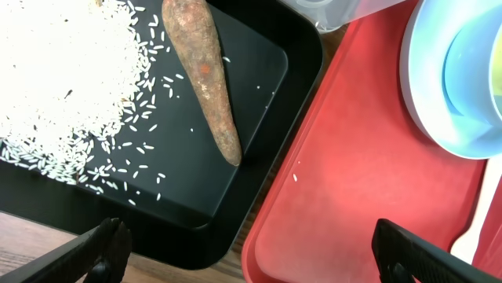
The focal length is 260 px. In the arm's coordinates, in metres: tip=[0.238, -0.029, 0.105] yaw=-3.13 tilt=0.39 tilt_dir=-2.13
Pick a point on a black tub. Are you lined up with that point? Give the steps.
Black tub: pixel (183, 226)
Going straight down, the gripper lands at: (219, 166)
Error right in the picture: about -0.030 m
Error up in the picture: about -0.050 m
Picture right, in the arm's axes = (cos(yaw), sin(yaw)) = (cos(-3.13), sin(-3.13)) = (-1.000, -0.012)
Picture up, in the arm's axes = (-sin(yaw), cos(yaw)) = (0.012, -1.000)
Move = error right * picture right + error up * picture up = -0.030 * (-1.000, -0.012) + (-0.050) * (0.012, -1.000) = (0.029, 0.050) m
Goal = tip + move = (0.238, -0.029) + (0.029, 0.050) = (0.267, 0.021) m
Distance to move = sqrt(0.029^2 + 0.050^2) = 0.058 m
Lined up (within 0.02 m)? 0.058 >= 0.02, so no
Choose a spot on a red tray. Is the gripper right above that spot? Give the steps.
Red tray: pixel (373, 172)
Going straight down, the gripper lands at: (219, 166)
Error right in the picture: about 0.146 m
Error up in the picture: about -0.013 m
Picture right, in the arm's axes = (cos(yaw), sin(yaw)) = (cos(-3.13), sin(-3.13)) = (-1.000, -0.012)
Picture up, in the arm's axes = (-sin(yaw), cos(yaw)) = (0.012, -1.000)
Move = error right * picture right + error up * picture up = 0.146 * (-1.000, -0.012) + (-0.013) * (0.012, -1.000) = (-0.146, 0.011) m
Goal = tip + move = (0.238, -0.029) + (-0.146, 0.011) = (0.092, -0.018) m
Distance to move = sqrt((-0.146)^2 + 0.011^2) = 0.146 m
Lined up (within 0.02 m)? 0.146 >= 0.02, so no
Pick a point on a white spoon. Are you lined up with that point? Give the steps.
White spoon: pixel (464, 248)
Going straight down, the gripper lands at: (219, 166)
Error right in the picture: about 0.260 m
Error up in the picture: about -0.100 m
Picture right, in the arm's axes = (cos(yaw), sin(yaw)) = (cos(-3.13), sin(-3.13)) = (-1.000, -0.012)
Picture up, in the arm's axes = (-sin(yaw), cos(yaw)) = (0.012, -1.000)
Move = error right * picture right + error up * picture up = 0.260 * (-1.000, -0.012) + (-0.100) * (0.012, -1.000) = (-0.261, 0.097) m
Goal = tip + move = (0.238, -0.029) + (-0.261, 0.097) = (-0.023, 0.068) m
Distance to move = sqrt((-0.261)^2 + 0.097^2) = 0.278 m
Lined up (within 0.02 m)? 0.278 >= 0.02, so no
